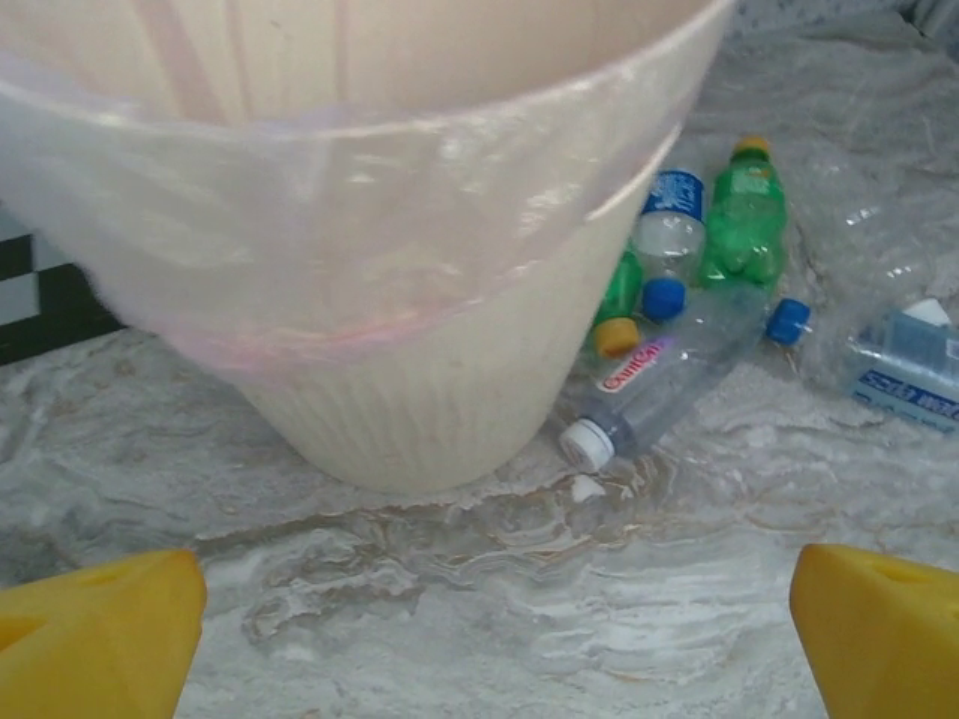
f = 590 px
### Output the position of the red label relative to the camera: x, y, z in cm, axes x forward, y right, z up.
(38.5, 10.8, 0.6)

